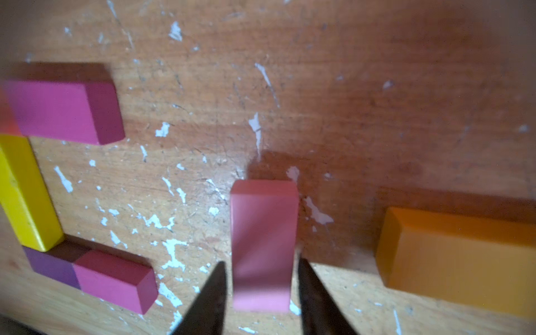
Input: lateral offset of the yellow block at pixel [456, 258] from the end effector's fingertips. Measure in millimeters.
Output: Roughly 71 millimeters to the right for the yellow block at pixel [456, 258].
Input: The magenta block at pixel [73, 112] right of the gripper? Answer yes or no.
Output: No
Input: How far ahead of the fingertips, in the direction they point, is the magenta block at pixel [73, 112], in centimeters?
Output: It's 3.3 centimeters.
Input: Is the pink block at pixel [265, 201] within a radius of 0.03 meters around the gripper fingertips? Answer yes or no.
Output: No
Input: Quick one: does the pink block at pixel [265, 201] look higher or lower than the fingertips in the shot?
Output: The pink block at pixel [265, 201] is higher in the shot.
